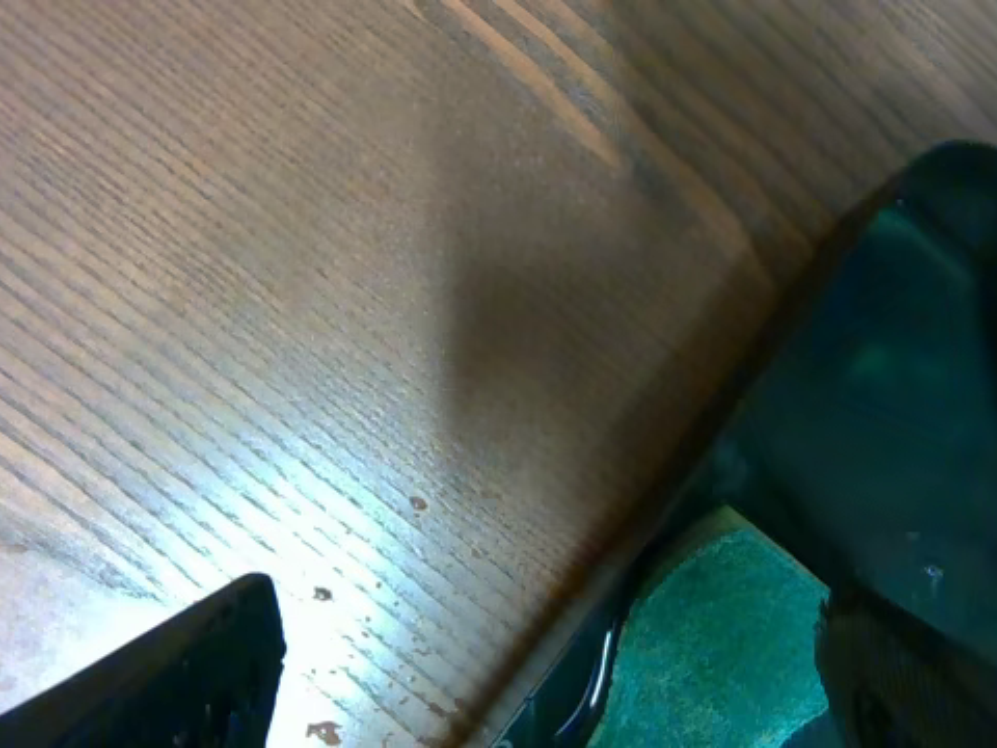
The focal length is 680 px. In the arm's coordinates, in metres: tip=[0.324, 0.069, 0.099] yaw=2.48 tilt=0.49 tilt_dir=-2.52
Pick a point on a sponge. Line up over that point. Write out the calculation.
Sponge: at (715, 622)
Where the gripper would land: (492, 490)
Gap right in the picture ≈ 0.058 m
Gap up in the picture ≈ -0.032 m
Picture right, in the arm's axes = (cos(yaw), sin(yaw)) = (cos(2.48), sin(2.48)) = (-0.789, 0.614)
Picture up, in the arm's axes = (-sin(yaw), cos(yaw)) = (-0.614, -0.789)
Move = gap right × picture right + gap up × picture up = 0.058 × (-0.789, 0.614) + (-0.032) × (-0.614, -0.789) = (-0.026, 0.061) m
New position = tip + move = (0.324, 0.069) + (-0.026, 0.061) = (0.298, 0.130) m
Distance to move = √((-0.026)² + 0.061²) = 0.066 m
Lined up before the move (within 0.02 m)? 0.066 ≥ 0.02, so no
